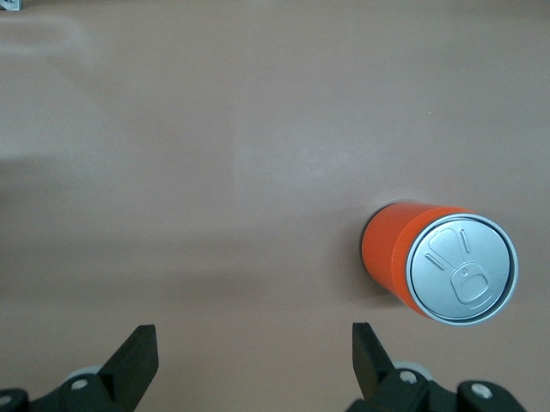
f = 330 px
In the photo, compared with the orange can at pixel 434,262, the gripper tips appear lower.
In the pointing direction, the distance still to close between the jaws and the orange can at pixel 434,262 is 12 inches.
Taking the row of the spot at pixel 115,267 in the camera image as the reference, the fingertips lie below it.
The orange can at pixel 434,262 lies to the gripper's right.
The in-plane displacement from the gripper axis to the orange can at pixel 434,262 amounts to 9 inches to the right and 2 inches down.
